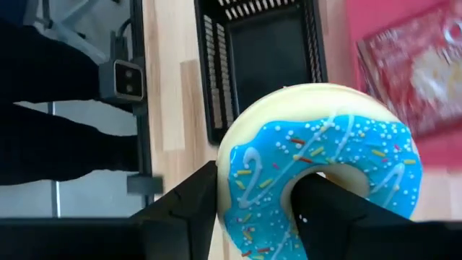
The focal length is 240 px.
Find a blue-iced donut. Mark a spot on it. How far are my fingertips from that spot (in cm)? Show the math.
Where the fingertips would meet: pixel (254, 172), depth ≈ 10.9 cm
Blue-iced donut: pixel (321, 170), depth ≈ 8.2 cm
Forward = object depth − fingertip depth = 8.2 − 10.9 = -2.7 cm
Right of the fingertips ≈ 2.1 cm
Down from the fingertips ≈ -0.5 cm
Total distance = √(forward² + right² + down²) = √((-2.7)² + 2.1² + (-0.5)²) = 3.5 cm
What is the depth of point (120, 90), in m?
0.279
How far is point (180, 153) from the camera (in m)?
0.303
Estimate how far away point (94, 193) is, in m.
1.210
